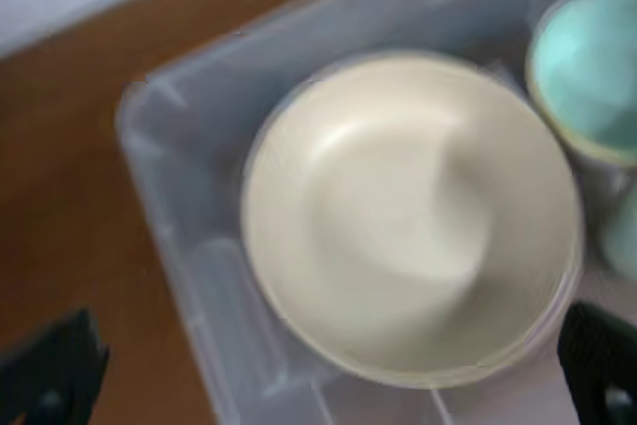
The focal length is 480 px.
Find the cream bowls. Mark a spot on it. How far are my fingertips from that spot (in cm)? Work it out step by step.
Where the fingertips would meet: pixel (332, 329), depth ≈ 9.5 cm
Cream bowls: pixel (417, 218), depth ≈ 34.0 cm
Forward = object depth − fingertip depth = 34.0 − 9.5 = 24.5 cm
Right of the fingertips ≈ 5.7 cm
Down from the fingertips ≈ 0.8 cm
Straight-line distance = √(forward² + right² + down²) = √(24.5² + 5.7² + 0.8²) = 25.2 cm
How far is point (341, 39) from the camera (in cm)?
31.0
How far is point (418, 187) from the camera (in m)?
0.347
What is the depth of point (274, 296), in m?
0.280
